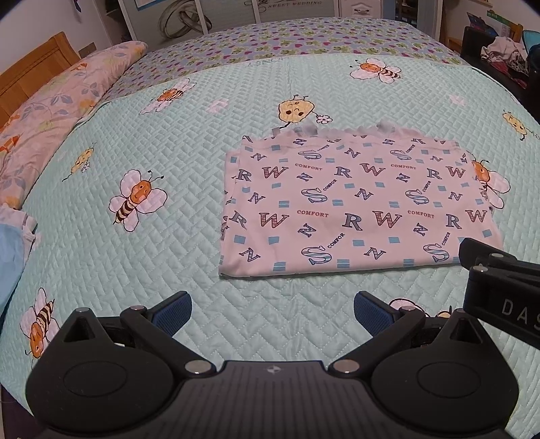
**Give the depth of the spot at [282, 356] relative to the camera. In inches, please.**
The spot at [282, 356] sits 9.2in from the camera.

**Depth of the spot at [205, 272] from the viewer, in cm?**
The estimated depth of the spot at [205, 272] from the camera is 29.6cm.

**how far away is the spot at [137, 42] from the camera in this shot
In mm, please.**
The spot at [137, 42] is at a depth of 1050mm.

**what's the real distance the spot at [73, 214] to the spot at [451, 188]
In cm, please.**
Between the spot at [73, 214] and the spot at [451, 188], the distance is 69.3cm.

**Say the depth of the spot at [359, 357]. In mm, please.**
The range from the camera to the spot at [359, 357] is 64mm.

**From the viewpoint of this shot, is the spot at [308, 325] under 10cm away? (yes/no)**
no

